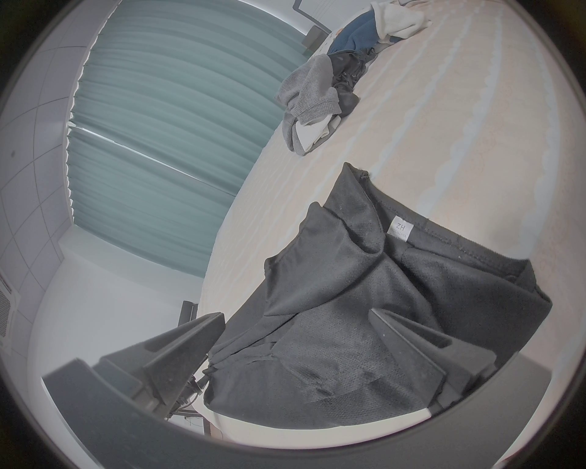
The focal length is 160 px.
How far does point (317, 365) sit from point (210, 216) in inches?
75.00

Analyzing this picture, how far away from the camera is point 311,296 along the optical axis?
143 millimetres

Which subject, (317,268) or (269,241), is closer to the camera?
(317,268)

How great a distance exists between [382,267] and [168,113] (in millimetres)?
1829

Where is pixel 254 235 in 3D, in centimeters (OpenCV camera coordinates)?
(-10.6, 0.2, 42.8)

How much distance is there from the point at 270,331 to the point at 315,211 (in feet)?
0.555

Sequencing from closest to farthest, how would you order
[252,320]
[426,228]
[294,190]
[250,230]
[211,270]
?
[426,228]
[252,320]
[294,190]
[250,230]
[211,270]

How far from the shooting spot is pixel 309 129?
28.1 centimetres

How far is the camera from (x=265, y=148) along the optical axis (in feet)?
3.384

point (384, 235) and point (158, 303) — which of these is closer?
point (384, 235)

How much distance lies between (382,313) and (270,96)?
5.350 feet

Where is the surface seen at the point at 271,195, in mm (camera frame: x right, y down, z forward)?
(-59, -108, 431)

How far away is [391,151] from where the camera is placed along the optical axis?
0.145m

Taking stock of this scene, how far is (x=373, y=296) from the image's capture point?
0.337 ft

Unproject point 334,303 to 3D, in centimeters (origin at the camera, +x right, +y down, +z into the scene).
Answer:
(3.7, 6.0, 12.9)

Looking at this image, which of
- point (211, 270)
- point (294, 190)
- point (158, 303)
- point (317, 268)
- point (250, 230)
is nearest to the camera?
point (317, 268)

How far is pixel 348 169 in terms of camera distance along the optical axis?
16.2 centimetres

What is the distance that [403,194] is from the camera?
122mm

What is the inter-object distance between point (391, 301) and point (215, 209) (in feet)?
6.158

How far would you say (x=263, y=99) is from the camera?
43.60 inches

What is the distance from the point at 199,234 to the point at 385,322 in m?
2.153

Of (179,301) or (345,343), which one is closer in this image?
(345,343)

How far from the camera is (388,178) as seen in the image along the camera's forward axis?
0.461 ft
